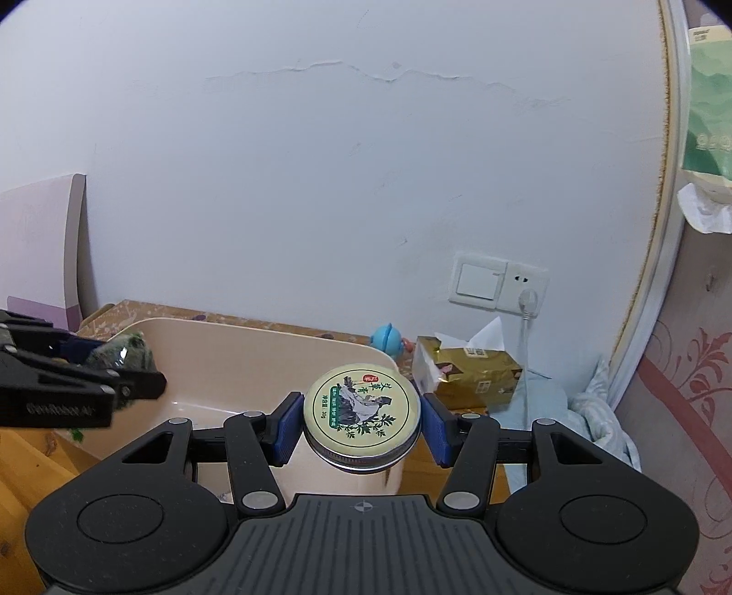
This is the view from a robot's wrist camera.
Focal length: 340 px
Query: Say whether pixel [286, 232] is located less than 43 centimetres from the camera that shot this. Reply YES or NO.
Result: NO
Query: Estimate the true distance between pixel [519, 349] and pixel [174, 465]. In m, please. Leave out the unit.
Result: 0.623
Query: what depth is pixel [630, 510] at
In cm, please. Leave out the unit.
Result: 4.3
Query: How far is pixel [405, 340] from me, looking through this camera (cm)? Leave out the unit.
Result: 54.2
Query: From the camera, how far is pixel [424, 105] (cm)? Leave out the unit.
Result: 43.9
